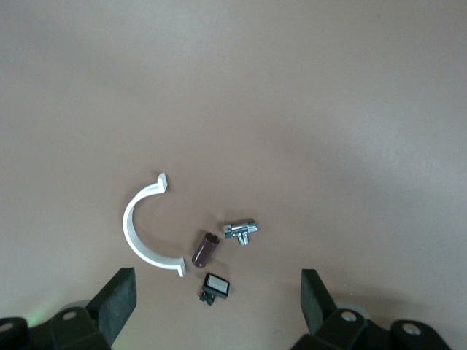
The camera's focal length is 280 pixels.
(1) To get my fingers lined up with the white curved clip, which way and how far do I move sideways?
A) left 6.4 inches
B) right 6.4 inches
Solution: A)
(2) Is the gripper going to be short of the dark cylinder even after moving 20 inches in the direction it points?
A) No
B) Yes
Solution: A)
(3) L/R offset to the dark cylinder from the tips?
A) left 2.2 inches
B) right 2.2 inches
Solution: A)
